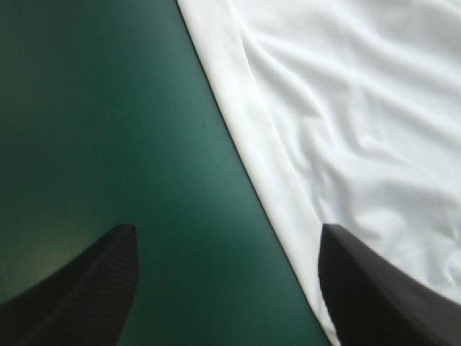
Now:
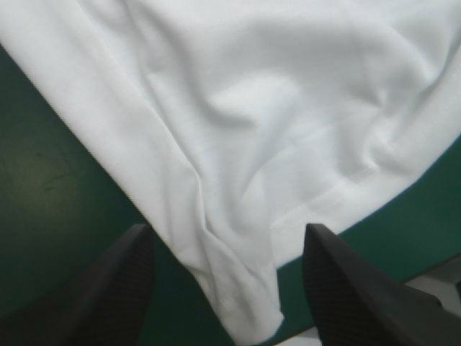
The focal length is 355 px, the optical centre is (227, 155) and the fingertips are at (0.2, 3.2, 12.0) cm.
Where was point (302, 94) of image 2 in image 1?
[406, 226]
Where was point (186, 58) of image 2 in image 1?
[344, 194]
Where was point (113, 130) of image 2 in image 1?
[295, 227]
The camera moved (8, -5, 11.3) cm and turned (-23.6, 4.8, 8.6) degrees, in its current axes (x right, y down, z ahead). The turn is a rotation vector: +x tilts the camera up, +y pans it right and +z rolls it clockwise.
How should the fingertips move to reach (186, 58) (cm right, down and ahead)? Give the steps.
Match in image 1: (344, 194)
Lens distortion: small
Corrected for the turn = (344, 194) rotated by (23.6, -4.8, -8.6) degrees = (310, 29)
Parallax in x = 310 − 186 = 124 px
Pixels from centre = 310 − 227 = 83 px
Depth = (focal length × move right − pixels from centre × move ahead) / parallax = (355 × 8 − 83 × 11.3) / 124 = (2840 − 937.9) / 124 = 1902.1 / 124 = 15.3 cm
Right of the camera = (x − centre x) × depth / focal length = (186 − 227) × 15.3 / 355 = -1.8 cm
Down from the camera = (y − centre y) × depth / focal length = (58 − 155) × 15.3 / 355 = -4.2 cm
Offset = (right, down, depth) − fingertips = (-1.8, -4.2, 15.3) − (0.2, 3.2, 12.0) = (-2.0, -7.4, 3.3) cm
Between the fingers? no
